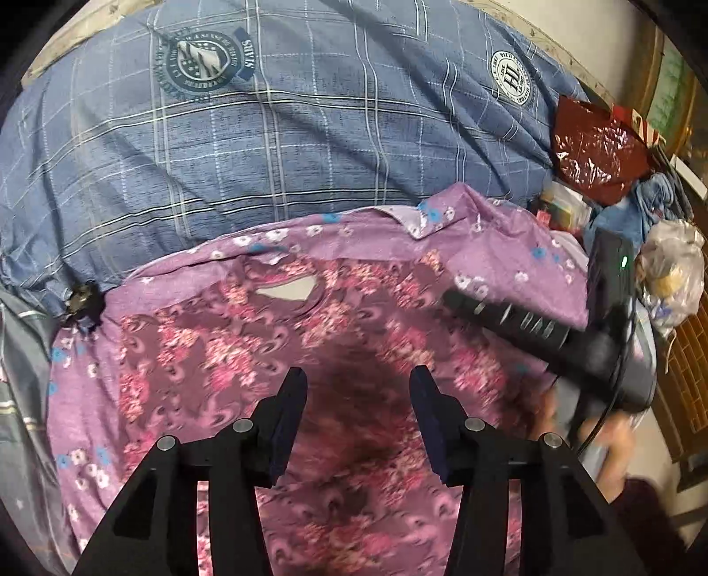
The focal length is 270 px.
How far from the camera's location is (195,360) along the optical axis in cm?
26.3

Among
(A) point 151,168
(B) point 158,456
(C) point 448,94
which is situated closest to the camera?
(B) point 158,456

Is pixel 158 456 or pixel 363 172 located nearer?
pixel 158 456

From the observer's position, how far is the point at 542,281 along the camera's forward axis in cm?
37.5

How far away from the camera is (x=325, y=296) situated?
315 millimetres

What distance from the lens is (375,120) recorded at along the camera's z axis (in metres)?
0.292

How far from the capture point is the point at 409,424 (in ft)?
0.775

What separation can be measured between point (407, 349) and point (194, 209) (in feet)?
0.942

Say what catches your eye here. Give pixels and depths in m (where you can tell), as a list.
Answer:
- red plastic bag (598, 151)
- white label (288, 290): 0.317 m
- clear bag (673, 266)
- blue plaid bedcover (288, 146): 0.279 m
- purple floral cloth (500, 239): 0.379 m
- dark bar (509, 317)

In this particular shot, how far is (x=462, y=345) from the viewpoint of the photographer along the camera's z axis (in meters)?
0.288

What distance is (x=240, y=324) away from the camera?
0.296 metres

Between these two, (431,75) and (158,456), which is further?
(431,75)

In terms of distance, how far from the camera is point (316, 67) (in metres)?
0.236

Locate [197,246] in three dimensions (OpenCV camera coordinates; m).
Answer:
(-0.191, -0.066, 0.287)

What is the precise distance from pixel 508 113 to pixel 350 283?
0.379 m

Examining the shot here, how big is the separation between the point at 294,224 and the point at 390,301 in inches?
5.75

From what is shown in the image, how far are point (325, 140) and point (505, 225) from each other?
0.289 metres

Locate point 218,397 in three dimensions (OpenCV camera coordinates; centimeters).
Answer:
(-13.8, 9.4, 24.0)
